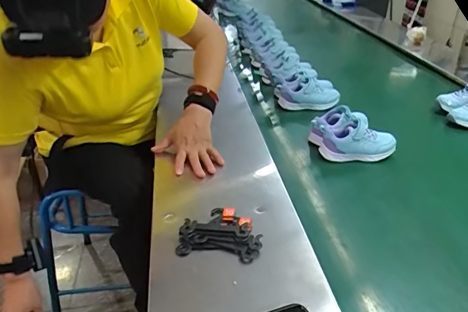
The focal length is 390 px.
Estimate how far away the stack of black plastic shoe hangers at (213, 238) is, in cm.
60.8
